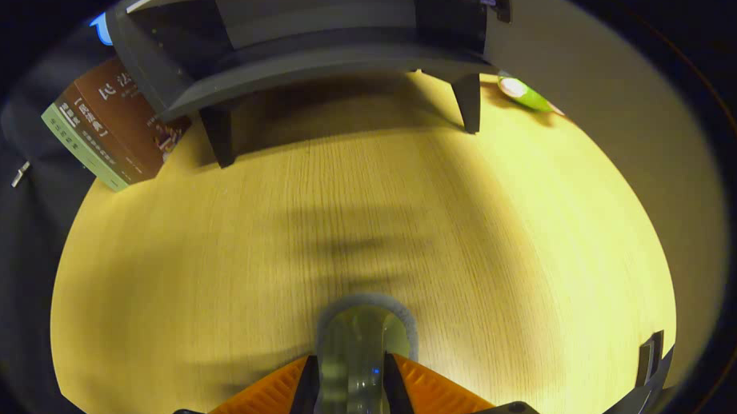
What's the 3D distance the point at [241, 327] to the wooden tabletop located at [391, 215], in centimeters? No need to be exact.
About 17 cm.
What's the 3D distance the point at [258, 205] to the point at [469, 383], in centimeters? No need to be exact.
About 26 cm.
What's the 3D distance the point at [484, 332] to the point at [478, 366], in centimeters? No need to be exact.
About 3 cm.
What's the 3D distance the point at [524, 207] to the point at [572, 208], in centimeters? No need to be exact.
About 7 cm.
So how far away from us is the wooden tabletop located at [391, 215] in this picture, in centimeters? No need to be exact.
About 23 cm.
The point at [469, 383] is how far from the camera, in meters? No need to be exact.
About 0.14 m.
